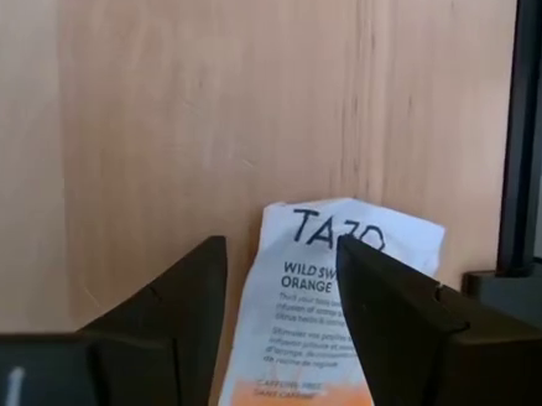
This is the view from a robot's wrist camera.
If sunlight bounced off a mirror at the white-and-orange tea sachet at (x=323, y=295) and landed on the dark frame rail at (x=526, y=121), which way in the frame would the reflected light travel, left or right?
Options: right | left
right
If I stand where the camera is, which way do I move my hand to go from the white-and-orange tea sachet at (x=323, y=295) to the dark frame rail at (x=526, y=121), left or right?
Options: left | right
right
